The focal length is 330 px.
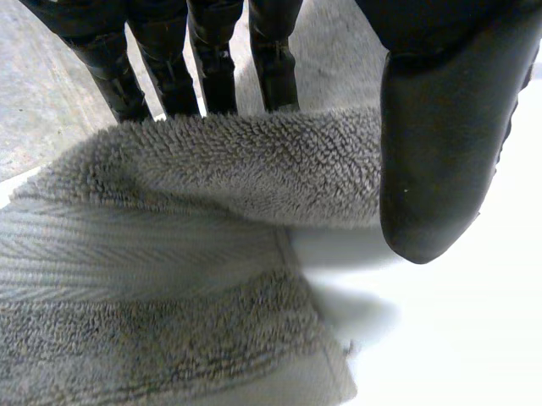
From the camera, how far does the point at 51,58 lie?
52.5 cm

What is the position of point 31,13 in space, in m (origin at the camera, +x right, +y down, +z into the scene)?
(-0.363, -0.291, 0.499)

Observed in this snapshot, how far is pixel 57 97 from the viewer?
21.29 inches

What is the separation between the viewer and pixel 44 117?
53.5cm

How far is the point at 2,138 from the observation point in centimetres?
50.5

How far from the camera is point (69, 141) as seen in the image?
56.6 centimetres

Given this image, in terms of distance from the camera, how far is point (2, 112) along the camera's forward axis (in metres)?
0.498

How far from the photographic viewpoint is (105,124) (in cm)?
60.0

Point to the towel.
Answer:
(255, 169)

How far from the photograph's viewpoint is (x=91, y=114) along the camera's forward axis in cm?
57.9
